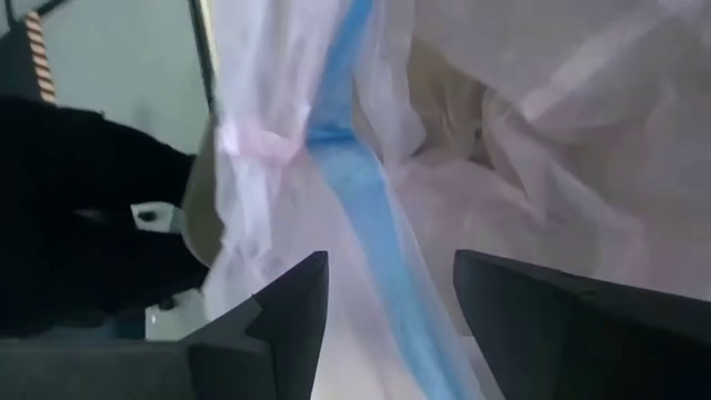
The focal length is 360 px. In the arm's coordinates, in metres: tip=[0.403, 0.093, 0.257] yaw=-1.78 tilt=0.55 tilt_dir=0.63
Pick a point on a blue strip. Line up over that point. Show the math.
Blue strip: at (372, 238)
Where the gripper would land: (411, 253)
Offset right in the image ≈ -0.015 m
Offset up in the image ≈ 0.004 m
Image right, in the arm's axes = (cos(yaw), sin(yaw)) = (cos(-1.78), sin(-1.78)) = (-0.208, -0.978)
Image up, in the arm's axes = (-sin(yaw), cos(yaw)) = (0.978, -0.208)
Move = offset right · image right + offset up · image up = -0.015 · (-0.208, -0.978) + 0.004 · (0.978, -0.208) = (0.007, 0.014) m
Goal = tip + move = (0.403, 0.093) + (0.007, 0.014) = (0.410, 0.107) m
Length of the move = √(0.007² + 0.014²) = 0.016 m
Lined up already (within 0.02 m)? 0.016 < 0.02, so yes
